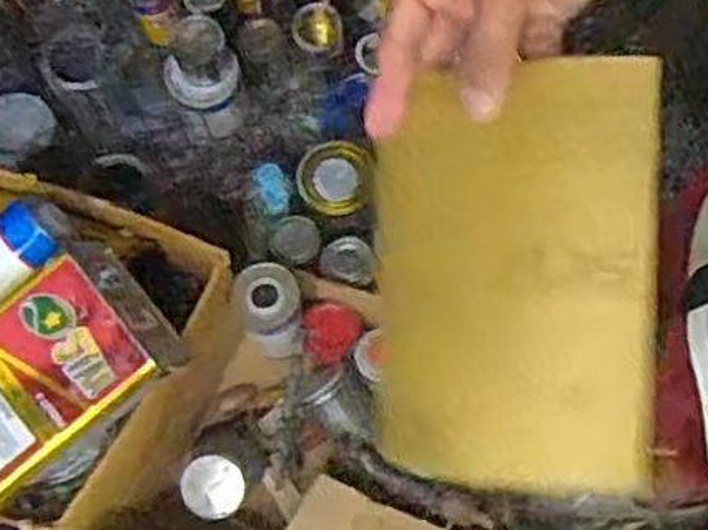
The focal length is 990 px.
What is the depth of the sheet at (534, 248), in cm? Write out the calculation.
Opposite edges: (529, 60), (523, 491)
Physical size ≈ 19.4 cm
Apparent size = √((529 − 523)² + (491 − 60)²) = 431 px
Distance = focal length × physical size / apparent size = 990 × 19.4 / 431 = 44.6 cm
